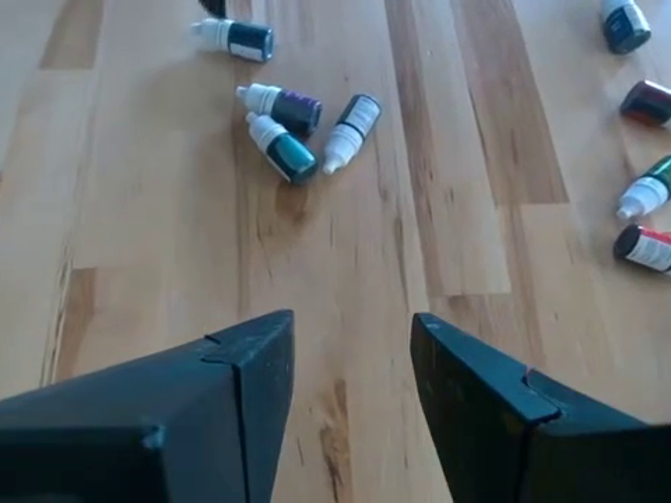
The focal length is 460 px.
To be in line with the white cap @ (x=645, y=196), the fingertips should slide 16.1 centimeters right.
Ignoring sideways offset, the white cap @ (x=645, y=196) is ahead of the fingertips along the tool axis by 13.5 centimeters.
